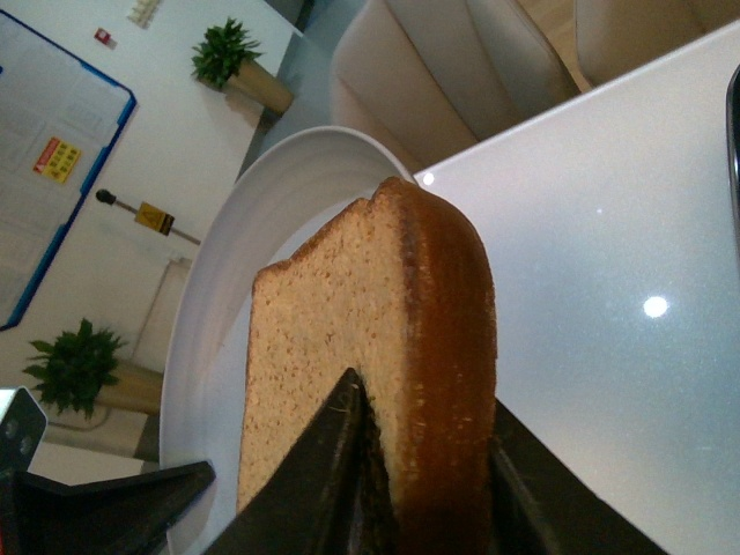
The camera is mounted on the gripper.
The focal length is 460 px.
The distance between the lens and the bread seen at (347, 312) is 11 cm.
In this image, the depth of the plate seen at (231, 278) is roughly 25 cm.
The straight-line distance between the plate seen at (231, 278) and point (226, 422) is 8 cm.
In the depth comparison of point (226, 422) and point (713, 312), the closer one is point (226, 422).
